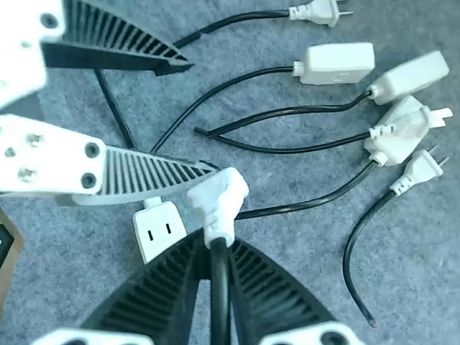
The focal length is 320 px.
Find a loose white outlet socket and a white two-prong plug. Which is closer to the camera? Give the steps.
Loose white outlet socket: at (159, 231), depth ~ 20.5 cm
White two-prong plug: at (218, 200), depth ~ 11.9 cm
Depths: 11.9 < 20.5
Closer to the camera: white two-prong plug
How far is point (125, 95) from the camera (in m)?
0.230
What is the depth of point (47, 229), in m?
0.213
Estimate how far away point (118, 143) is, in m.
0.226
